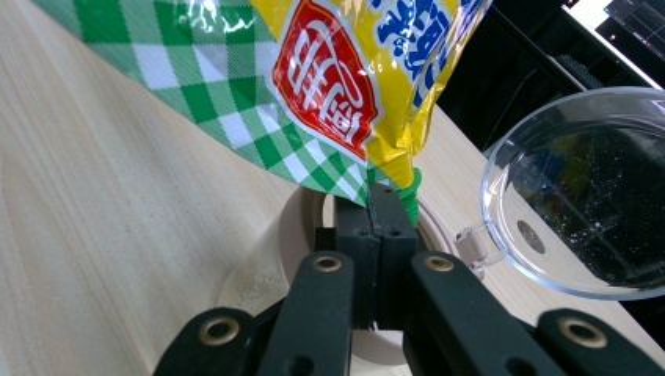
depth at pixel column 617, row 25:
1.3 m.
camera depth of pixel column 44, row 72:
0.2 m.
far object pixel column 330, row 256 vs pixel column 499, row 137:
Pixel column 499, row 137.
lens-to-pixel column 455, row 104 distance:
1.9 m.
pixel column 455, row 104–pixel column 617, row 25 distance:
0.7 m.
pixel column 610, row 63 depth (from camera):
1.4 m.
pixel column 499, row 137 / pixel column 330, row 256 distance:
1.9 m.
